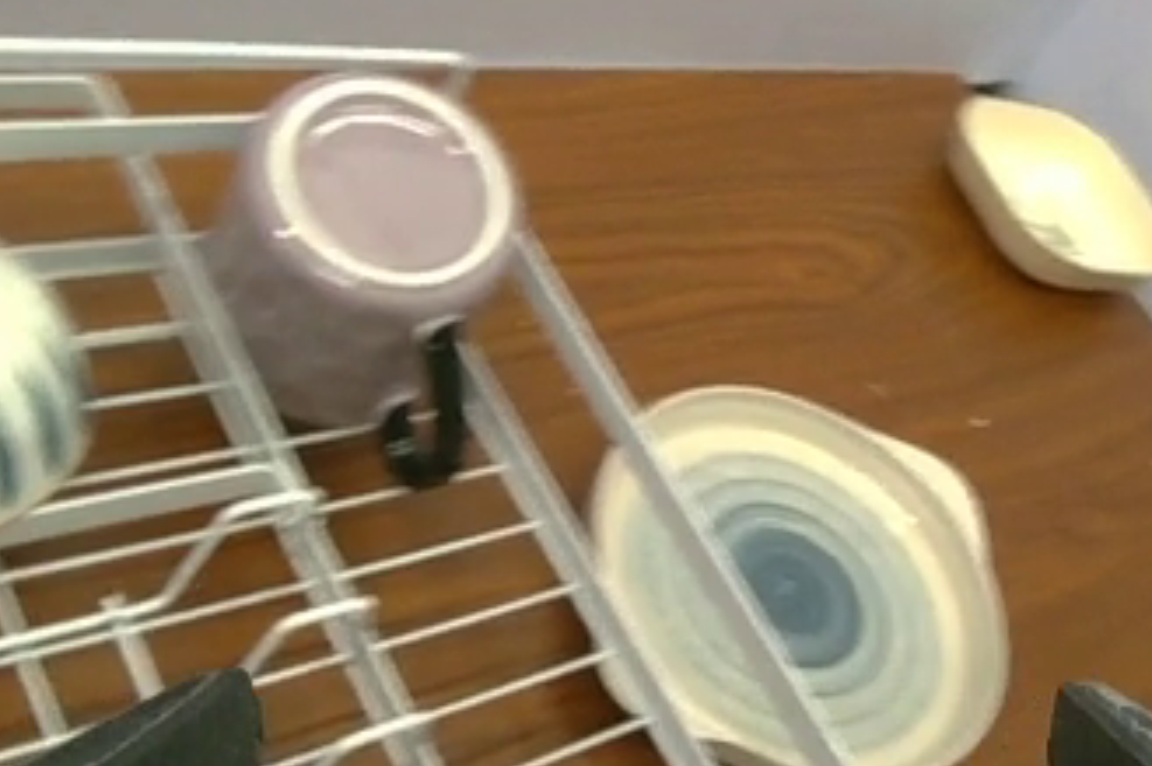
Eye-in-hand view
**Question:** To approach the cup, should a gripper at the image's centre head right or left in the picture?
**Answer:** Left

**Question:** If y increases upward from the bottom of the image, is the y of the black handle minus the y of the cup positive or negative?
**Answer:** Negative

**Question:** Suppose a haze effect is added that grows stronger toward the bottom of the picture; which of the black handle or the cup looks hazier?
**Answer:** The black handle

